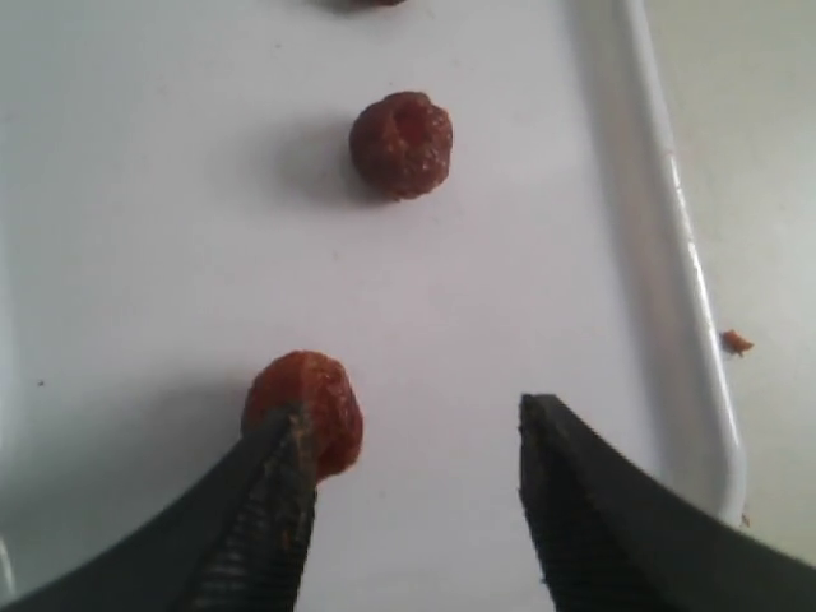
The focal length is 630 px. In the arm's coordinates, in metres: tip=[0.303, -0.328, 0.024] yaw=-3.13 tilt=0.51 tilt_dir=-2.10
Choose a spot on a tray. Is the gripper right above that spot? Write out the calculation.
Tray: at (663, 230)
Where the gripper would land: (367, 413)
Error right in the picture ≈ 0.086 m
Error up in the picture ≈ 0.050 m
Picture right, in the arm's axes = (cos(yaw), sin(yaw)) = (cos(-3.13), sin(-3.13)) = (-1.000, -0.012)
Picture up, in the arm's axes = (-sin(yaw), cos(yaw)) = (0.012, -1.000)
Move = error right × picture right + error up × picture up = 0.086 × (-1.000, -0.012) + 0.050 × (0.012, -1.000) = (-0.085, -0.051) m
New position = tip + move = (0.303, -0.328) + (-0.085, -0.051) = (0.218, -0.379) m
Distance to move = √((-0.085)² + (-0.051)²) = 0.099 m
Lined up (within 0.02 m)? 0.099 ≥ 0.02, so no
